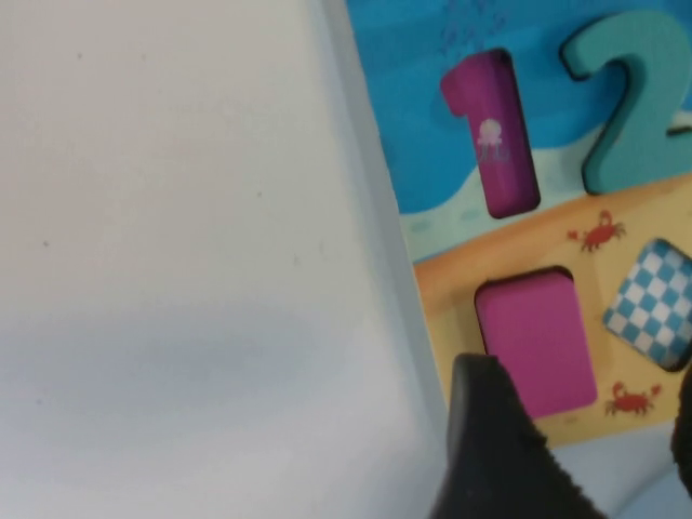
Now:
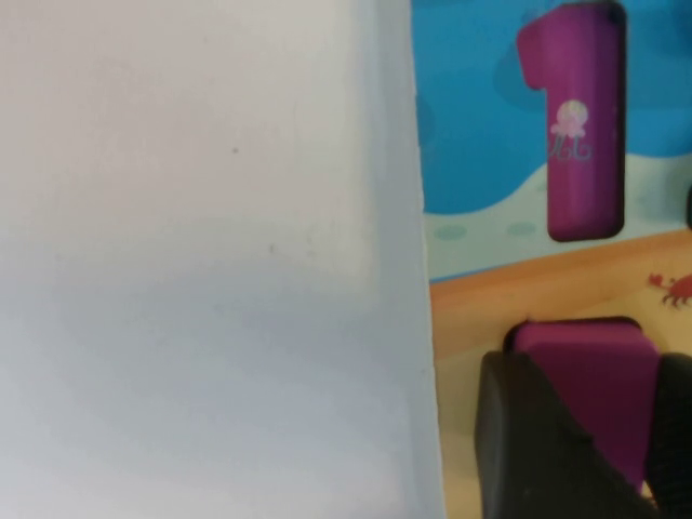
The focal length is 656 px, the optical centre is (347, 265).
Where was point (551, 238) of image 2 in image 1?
[493, 217]
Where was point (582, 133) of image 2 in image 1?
[499, 141]
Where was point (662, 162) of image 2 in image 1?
[557, 151]
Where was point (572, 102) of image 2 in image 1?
[488, 121]
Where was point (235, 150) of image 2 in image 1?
[259, 195]
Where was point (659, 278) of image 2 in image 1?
[575, 233]
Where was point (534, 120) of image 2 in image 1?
[463, 138]
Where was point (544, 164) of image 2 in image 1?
[476, 167]
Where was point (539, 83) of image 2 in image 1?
[461, 112]
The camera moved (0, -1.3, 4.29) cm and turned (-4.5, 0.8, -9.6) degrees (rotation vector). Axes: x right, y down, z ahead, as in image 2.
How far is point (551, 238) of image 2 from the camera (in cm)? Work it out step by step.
Same point in image 1: (493, 217)
Lens distortion: small
Corrected for the turn = (493, 217) rotated by (4.5, -0.8, 9.6) degrees = (495, 190)
Shift in x = 495 - 551 = -56 px
Pixels from centre = 495 - 347 = 148 px
Depth = (focal length * move right - pixels from centre * move ahead) / shift = (656 * 0 - 148 * 4.29) / (-56) = (0 - 634.92) / (-56) = -634.92 / (-56) = 11.3 cm
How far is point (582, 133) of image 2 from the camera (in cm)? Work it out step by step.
Same point in image 1: (499, 141)
Lens distortion: small
Corrected for the turn = (499, 141) rotated by (4.5, -0.8, 9.6) degrees = (515, 114)
Shift in x = 515 - 582 = -67 px
Pixels from centre = 515 - 347 = 168 px
Depth = (focal length * move right - pixels from centre * move ahead) / shift = (656 * 0 - 168 * 4.29) / (-67) = (0 - 720.72) / (-67) = -720.72 / (-67) = 10.8 cm
